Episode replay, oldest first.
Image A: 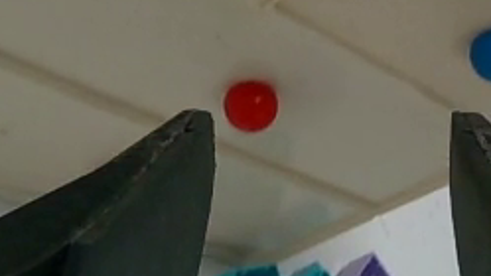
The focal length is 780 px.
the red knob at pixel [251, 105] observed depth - 27.0cm
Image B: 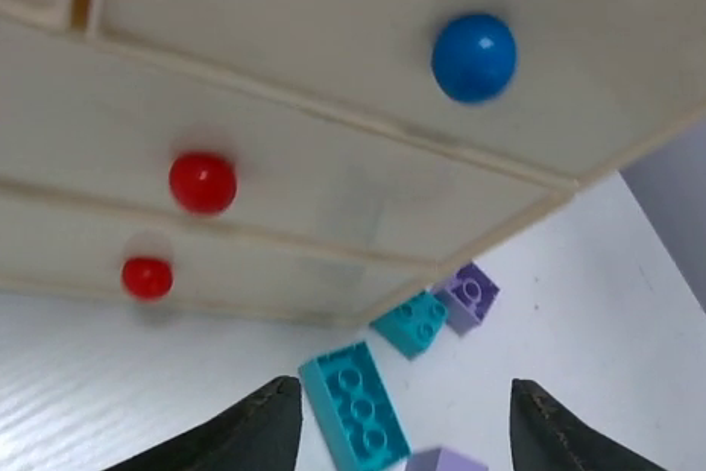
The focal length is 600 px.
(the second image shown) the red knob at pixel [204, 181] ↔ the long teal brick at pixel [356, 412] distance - 15.9cm
